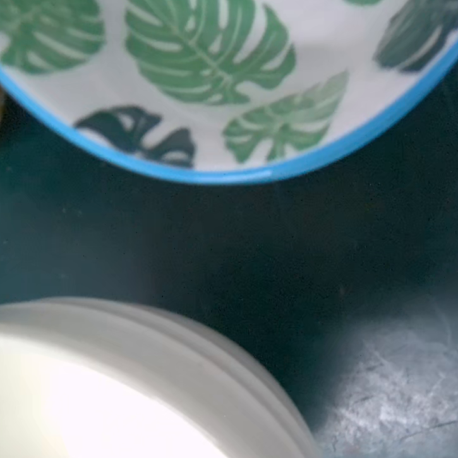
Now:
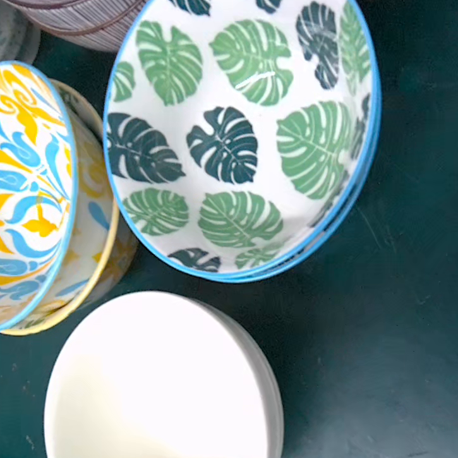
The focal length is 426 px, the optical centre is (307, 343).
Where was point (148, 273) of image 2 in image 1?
[41, 144]
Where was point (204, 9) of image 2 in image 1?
out of view
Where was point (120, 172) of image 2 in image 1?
out of view
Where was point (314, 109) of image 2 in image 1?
out of view
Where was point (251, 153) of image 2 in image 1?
out of view
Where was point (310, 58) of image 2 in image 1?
out of view
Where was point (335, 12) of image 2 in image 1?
out of view
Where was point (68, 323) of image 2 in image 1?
out of view
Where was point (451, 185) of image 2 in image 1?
out of view
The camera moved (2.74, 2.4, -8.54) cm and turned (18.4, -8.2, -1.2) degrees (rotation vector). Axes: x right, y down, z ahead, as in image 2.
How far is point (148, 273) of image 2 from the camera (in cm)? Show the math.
Same point in image 1: (41, 144)
Lens distortion: small, but non-square pixels can throw off triangulation
Estimated depth ≈ 26.6 cm
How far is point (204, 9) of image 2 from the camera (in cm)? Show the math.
Same point in image 1: out of view, so can't triangulate
Estimated depth ≈ 19.4 cm
